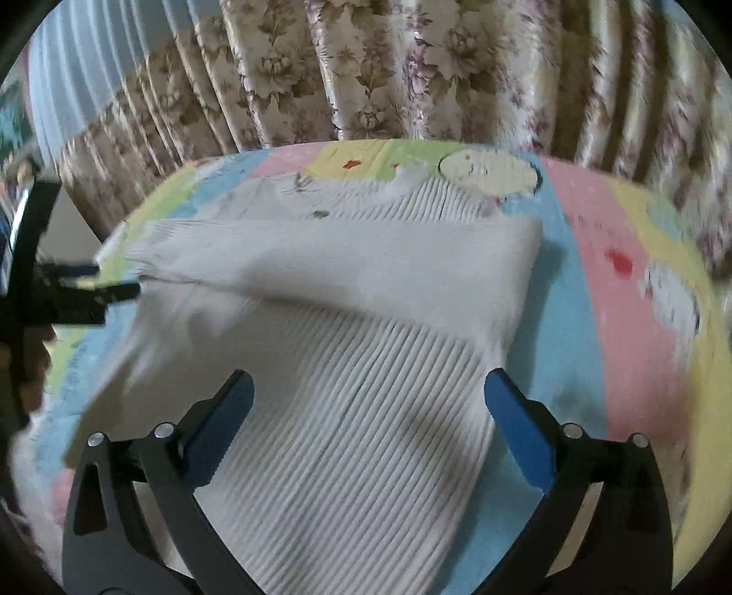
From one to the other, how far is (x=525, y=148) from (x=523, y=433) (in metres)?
0.584

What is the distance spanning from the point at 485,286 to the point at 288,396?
0.483 feet

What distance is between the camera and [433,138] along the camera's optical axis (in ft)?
1.703

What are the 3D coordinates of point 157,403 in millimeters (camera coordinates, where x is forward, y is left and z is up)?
(171, 171, -91)

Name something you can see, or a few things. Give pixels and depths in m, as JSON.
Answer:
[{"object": "floral curtain", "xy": [412, 69], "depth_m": 0.414}]

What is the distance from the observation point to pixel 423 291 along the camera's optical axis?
0.611 feet

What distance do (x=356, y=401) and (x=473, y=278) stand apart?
0.112 m

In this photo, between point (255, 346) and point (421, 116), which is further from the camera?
point (421, 116)

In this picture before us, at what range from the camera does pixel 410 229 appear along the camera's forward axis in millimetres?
233

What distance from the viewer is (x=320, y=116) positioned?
665mm

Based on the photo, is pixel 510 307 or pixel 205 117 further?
pixel 205 117

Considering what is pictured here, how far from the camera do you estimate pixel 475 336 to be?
158 mm

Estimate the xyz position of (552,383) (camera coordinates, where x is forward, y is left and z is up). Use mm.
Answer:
(151, -124, -61)

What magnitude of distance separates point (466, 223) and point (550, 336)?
12.1cm

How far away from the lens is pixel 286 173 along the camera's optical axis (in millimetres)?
392

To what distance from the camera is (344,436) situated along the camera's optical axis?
0.483 feet

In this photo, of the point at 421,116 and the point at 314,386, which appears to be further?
the point at 421,116

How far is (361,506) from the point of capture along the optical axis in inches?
4.68
